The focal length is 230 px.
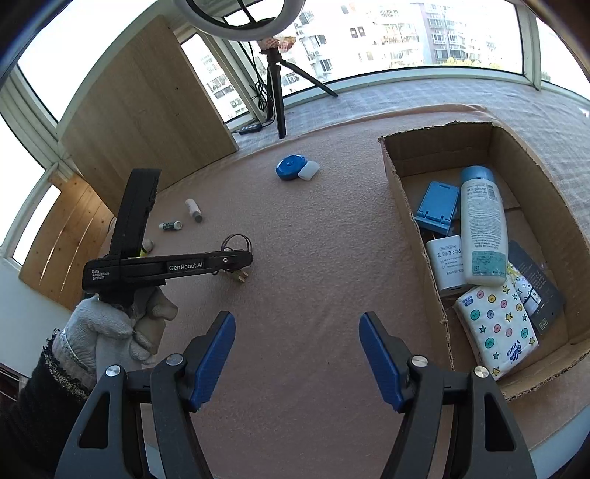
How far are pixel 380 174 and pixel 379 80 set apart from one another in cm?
36.4

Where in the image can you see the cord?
(236, 241)

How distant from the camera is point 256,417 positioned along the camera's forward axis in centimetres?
18.1

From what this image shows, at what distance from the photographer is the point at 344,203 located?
0.27 metres

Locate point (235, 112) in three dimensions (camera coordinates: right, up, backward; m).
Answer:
(-0.167, 0.397, -0.522)

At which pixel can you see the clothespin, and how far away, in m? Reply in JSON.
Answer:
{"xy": [240, 275], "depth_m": 0.270}

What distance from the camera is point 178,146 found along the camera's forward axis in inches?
17.71

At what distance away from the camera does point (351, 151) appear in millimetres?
313

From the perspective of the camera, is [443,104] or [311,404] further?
[443,104]

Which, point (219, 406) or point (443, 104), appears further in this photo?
point (443, 104)

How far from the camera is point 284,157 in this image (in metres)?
0.37

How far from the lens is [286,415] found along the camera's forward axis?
17.3 cm

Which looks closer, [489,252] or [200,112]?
[489,252]

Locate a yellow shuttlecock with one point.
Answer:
[145, 250]

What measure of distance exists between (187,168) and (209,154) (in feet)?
0.26

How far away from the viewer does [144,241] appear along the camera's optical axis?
0.39 metres

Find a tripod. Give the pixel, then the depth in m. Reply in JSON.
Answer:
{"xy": [278, 96], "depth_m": 0.368}

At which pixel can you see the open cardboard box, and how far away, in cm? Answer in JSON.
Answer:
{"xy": [406, 206], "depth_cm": 16.6}

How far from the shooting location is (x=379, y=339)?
0.09 metres

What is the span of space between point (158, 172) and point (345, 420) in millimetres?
269

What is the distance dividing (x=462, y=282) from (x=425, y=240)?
60 millimetres

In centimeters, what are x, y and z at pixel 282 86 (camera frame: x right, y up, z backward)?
(-3.6, 43.9, -47.0)

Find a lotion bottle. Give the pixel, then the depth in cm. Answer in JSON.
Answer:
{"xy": [481, 225], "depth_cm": 14.2}
